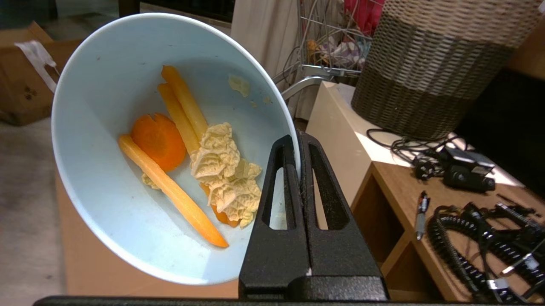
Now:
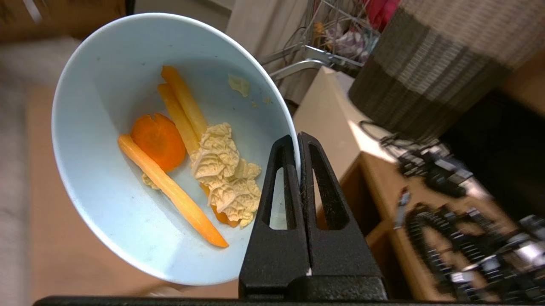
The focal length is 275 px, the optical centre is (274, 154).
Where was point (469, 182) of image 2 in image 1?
[493, 174]
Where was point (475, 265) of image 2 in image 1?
[513, 266]
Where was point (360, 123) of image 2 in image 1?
[367, 132]
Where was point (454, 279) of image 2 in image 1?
[491, 287]
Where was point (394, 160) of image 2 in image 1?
[408, 164]
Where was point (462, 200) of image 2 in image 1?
[488, 195]
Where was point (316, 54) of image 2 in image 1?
[315, 70]
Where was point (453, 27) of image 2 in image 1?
[440, 21]
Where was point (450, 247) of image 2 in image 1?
[480, 251]
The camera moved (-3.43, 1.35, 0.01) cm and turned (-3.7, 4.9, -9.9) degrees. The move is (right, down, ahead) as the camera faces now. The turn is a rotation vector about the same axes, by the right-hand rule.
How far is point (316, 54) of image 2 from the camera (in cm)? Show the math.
Match in image 1: (315, 70)
Lens distortion: small
Corrected for the turn = (315, 70) rotated by (3.7, -4.9, 9.9) degrees = (307, 58)
Shift in x = 307 - 316 = -9 px, too small to triangulate
Estimated depth ≈ 101.5 cm
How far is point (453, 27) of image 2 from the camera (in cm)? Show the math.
Match in image 1: (440, 21)
Lens distortion: small
Corrected for the turn = (440, 21) rotated by (3.7, -4.9, 9.9) degrees = (435, 34)
Shift in x = 435 - 453 = -18 px
Pixels from centre = 435 - 274 = 161 px
Depth = (focal length · move right - pixels from centre · move ahead) / shift = (275 · (-3.43) - 161 · 0.01) / (-18) = (-943.25 - 1.61) / (-18) = -944.86 / (-18) = 52.5 cm
